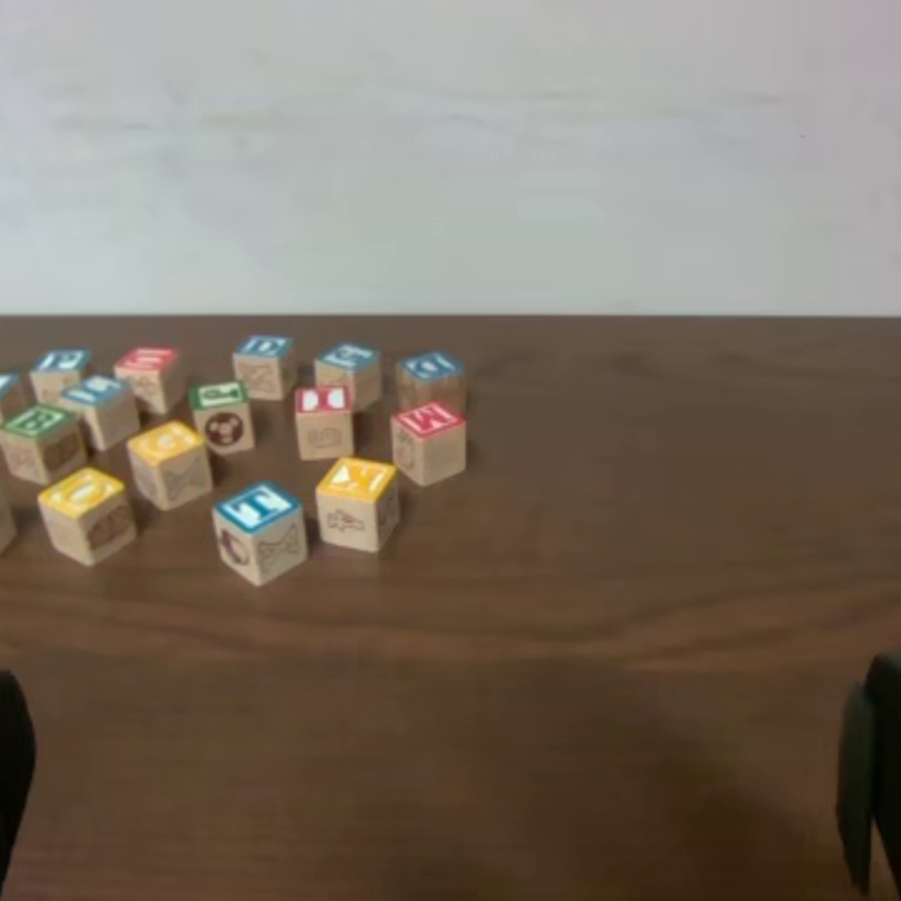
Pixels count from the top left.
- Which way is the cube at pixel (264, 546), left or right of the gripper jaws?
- left
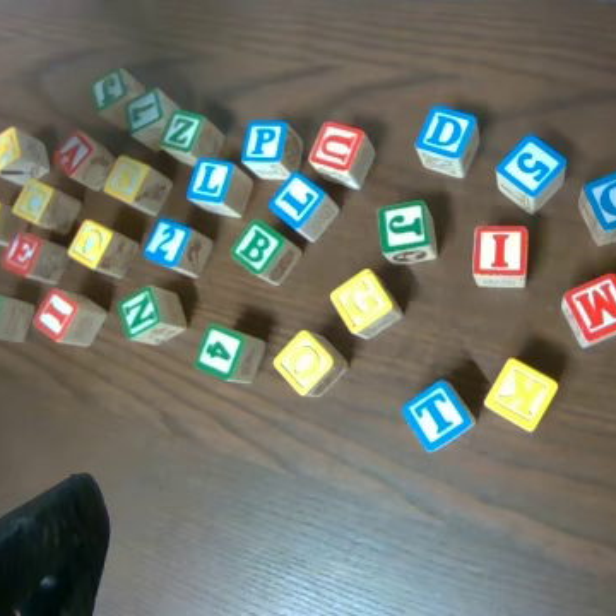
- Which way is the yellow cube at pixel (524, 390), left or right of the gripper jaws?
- right
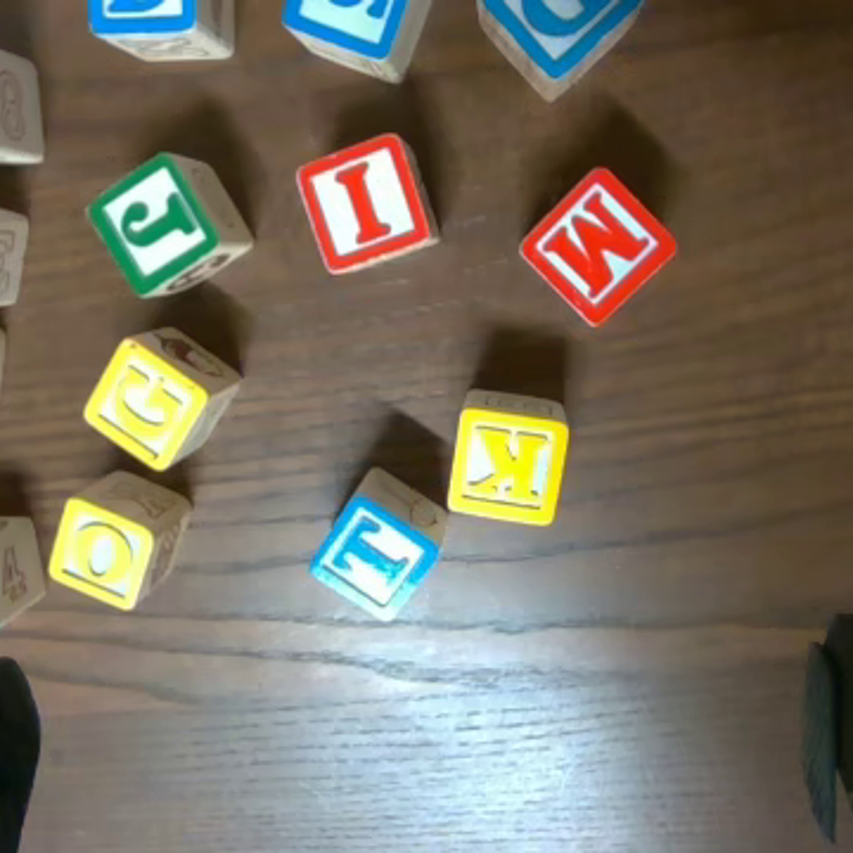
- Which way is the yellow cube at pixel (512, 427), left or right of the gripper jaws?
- right
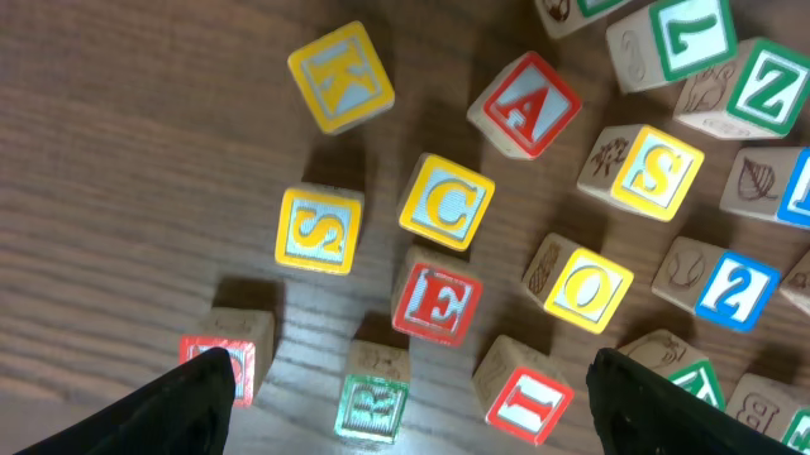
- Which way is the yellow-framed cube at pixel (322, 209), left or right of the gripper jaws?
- left
